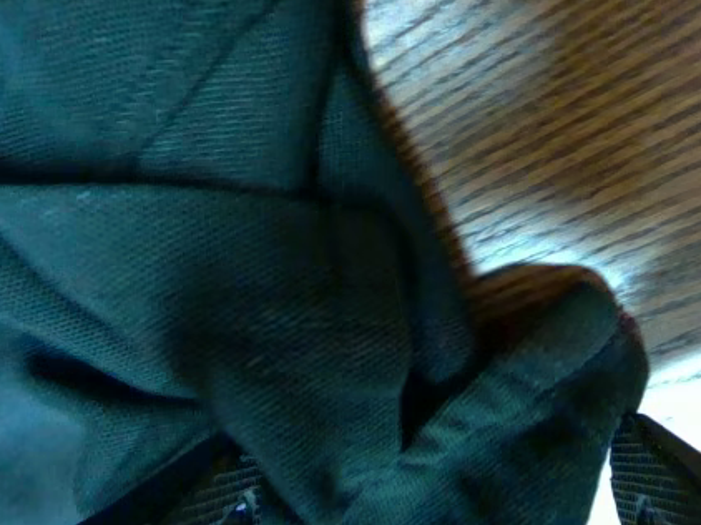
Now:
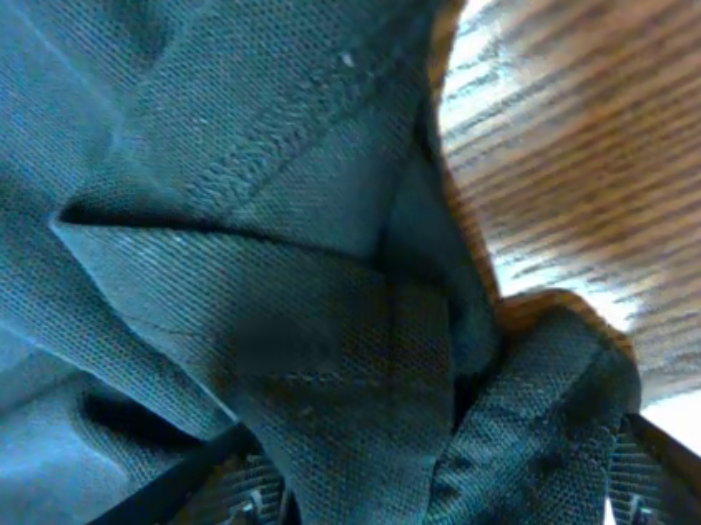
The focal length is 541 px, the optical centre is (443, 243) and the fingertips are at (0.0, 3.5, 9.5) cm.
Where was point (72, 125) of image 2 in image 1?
out of view
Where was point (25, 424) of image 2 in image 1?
out of view
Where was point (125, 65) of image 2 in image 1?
out of view
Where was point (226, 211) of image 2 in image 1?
[142, 144]
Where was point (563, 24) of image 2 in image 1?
out of view
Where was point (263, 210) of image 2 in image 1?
[180, 140]
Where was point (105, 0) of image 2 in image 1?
out of view
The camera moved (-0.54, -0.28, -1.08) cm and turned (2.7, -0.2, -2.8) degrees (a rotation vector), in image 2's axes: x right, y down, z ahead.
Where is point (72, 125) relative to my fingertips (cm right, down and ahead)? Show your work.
Match in image 1: out of view, so can't triangulate
Depth by eye ≈ 8.8 cm
Right of the camera = (x - centre x) · depth / focal length = (72 - 443) · 8.8 / 541 = -6.0 cm
Down from the camera = (y - centre y) · depth / focal length = (125 - 243) · 8.8 / 541 = -1.9 cm
Offset = (right, down, depth) - fingertips = (-6.0, -1.9, 8.8) - (0.0, 3.5, 9.5) = (-6.0, -5.4, -0.7) cm
If I closed now, would that point be between the fingertips? no
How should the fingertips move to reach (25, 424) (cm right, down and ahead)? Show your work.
Match in image 1: out of view, so can't triangulate
Depth by eye ≈ 11.6 cm
Right of the camera = (x - centre x) · depth / focal length = (25 - 443) · 11.6 / 541 = -9.0 cm
Down from the camera = (y - centre y) · depth / focal length = (424 - 243) · 11.6 / 541 = 3.9 cm
Offset = (right, down, depth) - fingertips = (-9.0, 3.9, 11.6) - (0.0, 3.5, 9.5) = (-9.0, 0.4, 2.1) cm
If I closed now, would that point be between the fingertips? no
